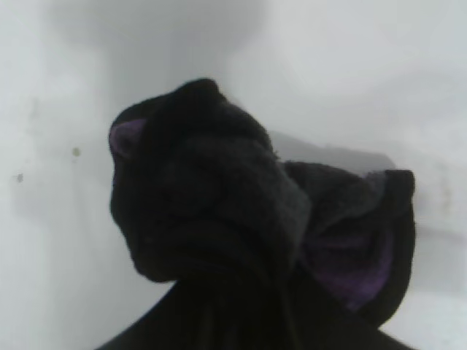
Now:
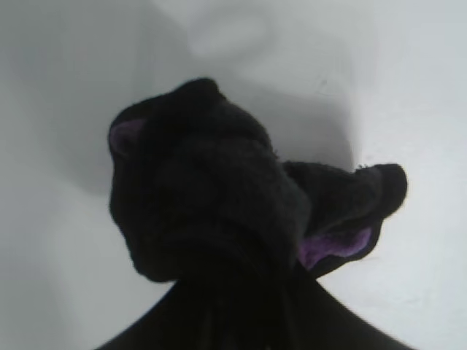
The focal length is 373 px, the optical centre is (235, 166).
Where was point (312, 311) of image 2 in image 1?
on the gripper
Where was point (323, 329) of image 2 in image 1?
on the gripper
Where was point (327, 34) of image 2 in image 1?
out of view
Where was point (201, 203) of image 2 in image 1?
moved
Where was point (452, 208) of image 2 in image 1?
out of view
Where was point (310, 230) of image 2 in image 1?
on the gripper
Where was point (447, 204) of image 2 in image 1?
out of view
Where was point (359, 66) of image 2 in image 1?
out of view
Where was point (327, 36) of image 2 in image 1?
out of view
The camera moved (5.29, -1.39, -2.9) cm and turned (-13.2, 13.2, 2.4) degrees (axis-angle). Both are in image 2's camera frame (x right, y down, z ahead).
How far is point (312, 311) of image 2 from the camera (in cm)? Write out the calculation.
In image 1: it moves with the camera, so can't triangulate
Depth: about 7.5 cm
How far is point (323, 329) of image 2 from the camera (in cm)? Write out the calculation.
In image 1: it moves with the camera, so can't triangulate
Depth: about 6.8 cm
